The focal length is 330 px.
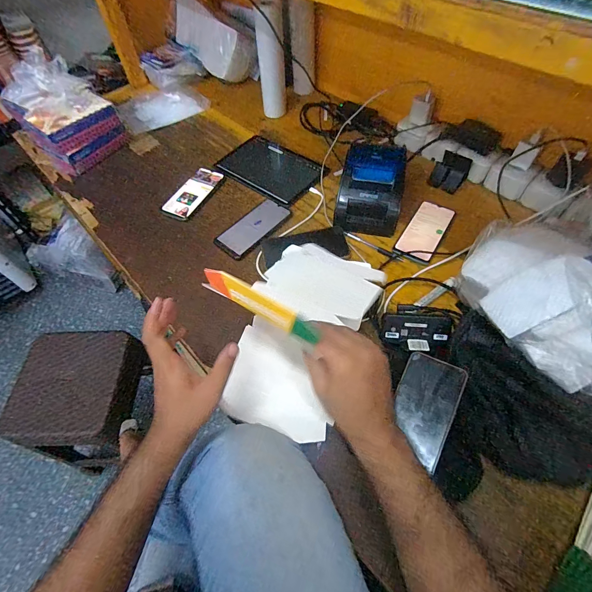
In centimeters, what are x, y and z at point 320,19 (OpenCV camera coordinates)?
(6.4, -72.6, 84.1)

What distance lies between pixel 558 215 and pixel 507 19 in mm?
465

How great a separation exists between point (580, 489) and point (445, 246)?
408 millimetres

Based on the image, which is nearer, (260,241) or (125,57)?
(260,241)

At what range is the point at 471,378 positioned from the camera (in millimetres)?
474

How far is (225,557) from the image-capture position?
0.347 meters

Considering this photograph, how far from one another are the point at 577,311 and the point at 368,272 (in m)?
0.278

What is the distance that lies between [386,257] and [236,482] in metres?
0.468

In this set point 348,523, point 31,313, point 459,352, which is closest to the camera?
point 348,523

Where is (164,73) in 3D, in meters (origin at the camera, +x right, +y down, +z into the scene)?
(-0.398, -0.672, 0.958)

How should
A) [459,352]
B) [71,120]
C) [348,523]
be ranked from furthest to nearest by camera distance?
[71,120]
[459,352]
[348,523]

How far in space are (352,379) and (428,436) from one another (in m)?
0.166

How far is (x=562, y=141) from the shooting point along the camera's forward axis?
608 mm

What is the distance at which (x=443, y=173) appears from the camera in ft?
2.367

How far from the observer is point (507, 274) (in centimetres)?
46.8

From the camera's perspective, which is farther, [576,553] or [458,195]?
[458,195]

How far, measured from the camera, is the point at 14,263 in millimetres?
1398

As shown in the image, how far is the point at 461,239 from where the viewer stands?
2.130ft

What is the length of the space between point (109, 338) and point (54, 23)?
1444mm

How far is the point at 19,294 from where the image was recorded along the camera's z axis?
1470mm

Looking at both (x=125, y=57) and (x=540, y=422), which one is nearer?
(x=540, y=422)

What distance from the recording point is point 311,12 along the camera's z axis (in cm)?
82.2

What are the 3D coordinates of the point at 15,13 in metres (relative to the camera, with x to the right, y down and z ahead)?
(-1.074, -1.082, 1.192)
